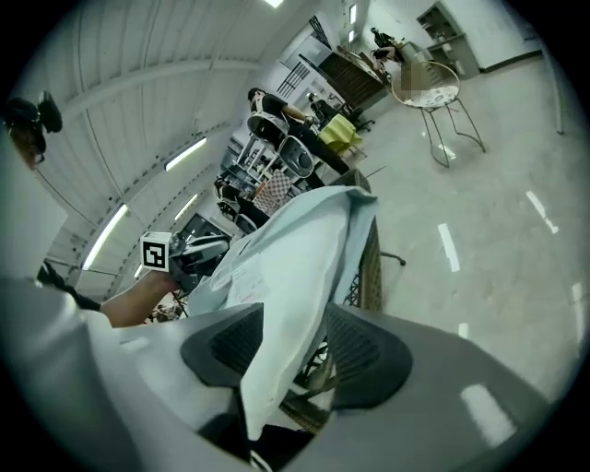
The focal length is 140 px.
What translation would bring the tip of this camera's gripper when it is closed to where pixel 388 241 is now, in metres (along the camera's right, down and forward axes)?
(0.679, -0.017, 0.765)

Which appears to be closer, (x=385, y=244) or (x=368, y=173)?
(x=385, y=244)

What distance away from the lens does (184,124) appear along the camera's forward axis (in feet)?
6.286

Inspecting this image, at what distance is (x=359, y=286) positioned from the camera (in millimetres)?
201

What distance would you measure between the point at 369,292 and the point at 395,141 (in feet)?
7.050

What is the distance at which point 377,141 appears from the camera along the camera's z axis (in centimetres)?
172.1

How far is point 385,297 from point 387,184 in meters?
1.042

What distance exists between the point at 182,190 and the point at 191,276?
5178mm

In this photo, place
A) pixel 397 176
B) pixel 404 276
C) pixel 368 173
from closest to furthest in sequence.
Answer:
pixel 404 276, pixel 397 176, pixel 368 173

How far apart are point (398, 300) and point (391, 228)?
1.731 ft

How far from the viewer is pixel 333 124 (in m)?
1.462

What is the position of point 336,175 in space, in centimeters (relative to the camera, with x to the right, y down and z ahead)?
(73.7, -104.1, 223.7)

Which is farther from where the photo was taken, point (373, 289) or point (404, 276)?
point (404, 276)

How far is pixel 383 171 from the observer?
128.4 centimetres

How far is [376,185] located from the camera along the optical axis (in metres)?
1.273

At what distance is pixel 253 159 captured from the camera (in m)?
3.749

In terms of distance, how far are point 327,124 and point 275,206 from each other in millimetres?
1759

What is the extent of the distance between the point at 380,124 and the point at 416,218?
2437 mm

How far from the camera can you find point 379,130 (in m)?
1.874

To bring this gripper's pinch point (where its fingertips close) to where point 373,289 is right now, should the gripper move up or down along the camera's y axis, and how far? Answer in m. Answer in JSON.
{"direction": "down", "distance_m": 0.035}

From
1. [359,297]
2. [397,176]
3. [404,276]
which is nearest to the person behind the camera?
[359,297]

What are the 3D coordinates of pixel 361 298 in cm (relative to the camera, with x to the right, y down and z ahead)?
(10.2, 9.3, 18.5)

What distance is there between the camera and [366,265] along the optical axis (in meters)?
0.217

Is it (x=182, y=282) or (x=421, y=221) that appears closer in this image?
(x=182, y=282)

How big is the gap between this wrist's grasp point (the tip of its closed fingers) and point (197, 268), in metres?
0.272

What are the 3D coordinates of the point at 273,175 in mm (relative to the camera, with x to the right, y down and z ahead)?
(-404, -1225, 2682)

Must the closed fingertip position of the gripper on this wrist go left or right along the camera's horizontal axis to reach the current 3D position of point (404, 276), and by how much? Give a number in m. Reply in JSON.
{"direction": "right", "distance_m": 0.648}
